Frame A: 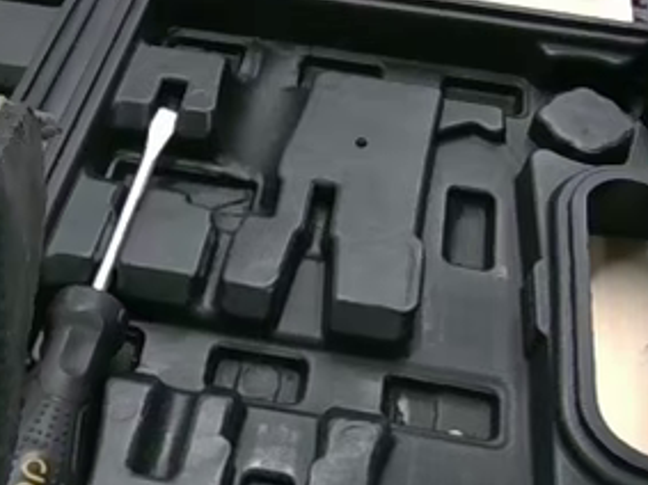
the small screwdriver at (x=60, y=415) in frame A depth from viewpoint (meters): 0.20
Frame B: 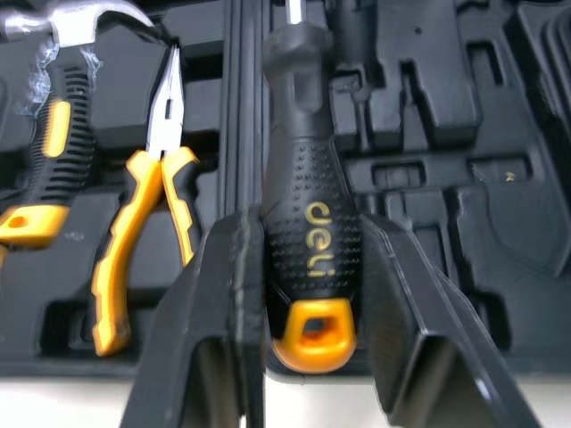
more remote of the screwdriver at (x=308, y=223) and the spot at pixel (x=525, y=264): spot at pixel (x=525, y=264)
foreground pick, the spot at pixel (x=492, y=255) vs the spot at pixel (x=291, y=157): spot at pixel (x=291, y=157)
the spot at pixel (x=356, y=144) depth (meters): 0.17
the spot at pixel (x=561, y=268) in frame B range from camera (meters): 0.14
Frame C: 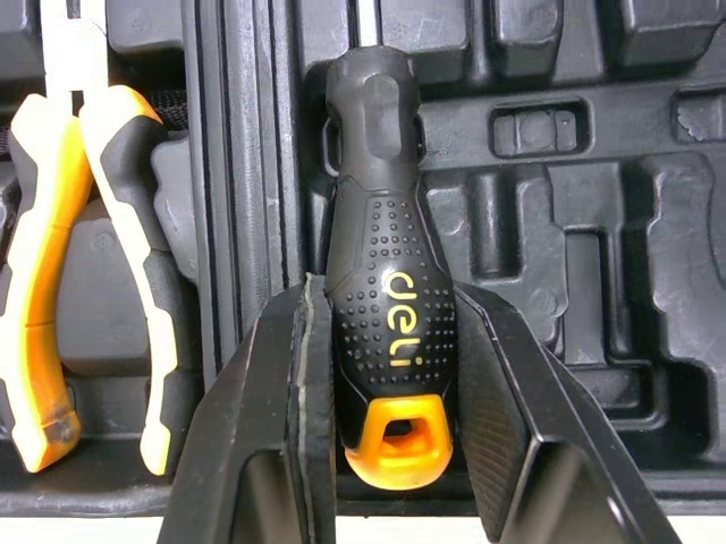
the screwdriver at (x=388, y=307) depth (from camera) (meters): 0.08
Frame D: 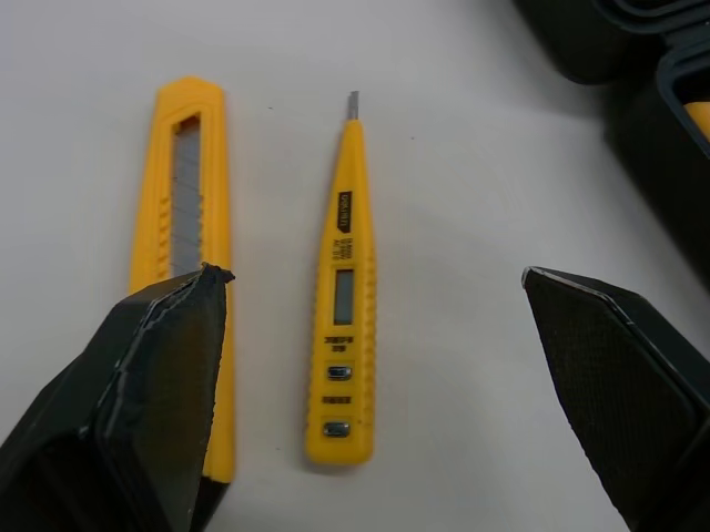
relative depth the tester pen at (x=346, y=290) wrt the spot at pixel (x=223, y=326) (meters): 0.04
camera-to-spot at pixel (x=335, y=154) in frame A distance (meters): 0.26
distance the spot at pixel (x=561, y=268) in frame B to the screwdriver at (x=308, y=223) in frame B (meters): 0.13
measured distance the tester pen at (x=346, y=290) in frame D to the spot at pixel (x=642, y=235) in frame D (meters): 0.10
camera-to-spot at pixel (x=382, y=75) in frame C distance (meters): 0.09
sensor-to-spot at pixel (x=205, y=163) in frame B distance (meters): 0.18
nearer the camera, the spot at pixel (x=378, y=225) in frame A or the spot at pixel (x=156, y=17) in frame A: spot at pixel (x=378, y=225) in frame A
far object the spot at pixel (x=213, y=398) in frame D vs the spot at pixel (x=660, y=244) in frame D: spot at pixel (x=660, y=244) in frame D
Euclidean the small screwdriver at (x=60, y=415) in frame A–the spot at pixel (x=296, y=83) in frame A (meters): 0.14
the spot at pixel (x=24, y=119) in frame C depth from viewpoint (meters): 0.11
